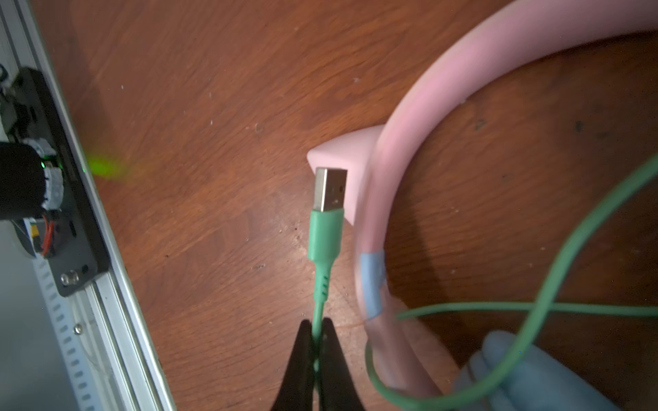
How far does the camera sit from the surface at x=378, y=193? 9cm
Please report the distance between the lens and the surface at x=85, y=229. 20cm
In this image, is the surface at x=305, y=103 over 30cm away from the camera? No
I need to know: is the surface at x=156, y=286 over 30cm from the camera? No
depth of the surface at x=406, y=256 12cm
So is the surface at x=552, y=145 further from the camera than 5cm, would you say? Yes
